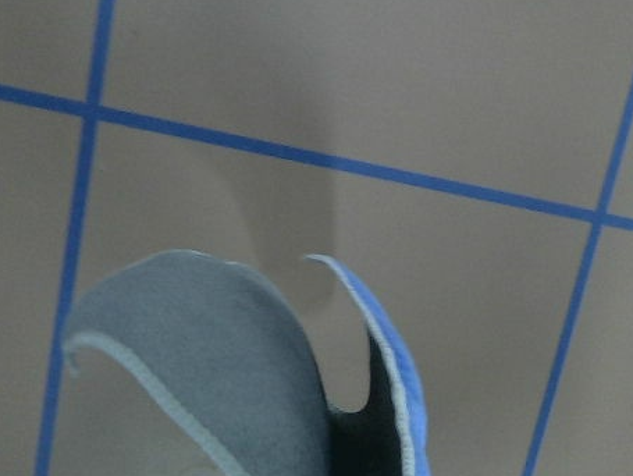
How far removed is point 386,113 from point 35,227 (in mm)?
264

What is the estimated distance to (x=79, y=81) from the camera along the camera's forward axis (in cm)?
44.2

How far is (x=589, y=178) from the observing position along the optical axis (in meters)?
0.518

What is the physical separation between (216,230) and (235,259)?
26 millimetres

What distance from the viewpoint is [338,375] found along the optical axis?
513mm

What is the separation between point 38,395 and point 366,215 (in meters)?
0.279

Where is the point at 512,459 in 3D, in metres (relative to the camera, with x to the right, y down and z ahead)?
(0.172, 0.194, 0.555)

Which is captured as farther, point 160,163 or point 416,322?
point 416,322

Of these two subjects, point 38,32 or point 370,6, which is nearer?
point 38,32

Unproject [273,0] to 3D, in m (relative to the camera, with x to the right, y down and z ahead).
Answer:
(-0.030, -0.165, 0.453)

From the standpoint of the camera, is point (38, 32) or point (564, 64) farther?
point (564, 64)

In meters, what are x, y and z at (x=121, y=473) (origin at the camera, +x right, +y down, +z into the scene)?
(-0.151, 0.184, 0.498)

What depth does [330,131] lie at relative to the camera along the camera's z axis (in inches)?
18.76

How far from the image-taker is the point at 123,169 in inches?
18.01

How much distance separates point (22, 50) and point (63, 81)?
31 mm

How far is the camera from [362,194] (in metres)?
0.489

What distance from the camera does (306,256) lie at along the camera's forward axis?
487 mm

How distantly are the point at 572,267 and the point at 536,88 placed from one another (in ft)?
0.494

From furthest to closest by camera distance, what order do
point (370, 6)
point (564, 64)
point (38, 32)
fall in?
point (564, 64), point (370, 6), point (38, 32)

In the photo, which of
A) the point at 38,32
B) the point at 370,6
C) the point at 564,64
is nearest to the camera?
the point at 38,32

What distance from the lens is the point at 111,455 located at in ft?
1.620

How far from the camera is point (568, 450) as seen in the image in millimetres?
562

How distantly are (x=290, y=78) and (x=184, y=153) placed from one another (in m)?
0.093
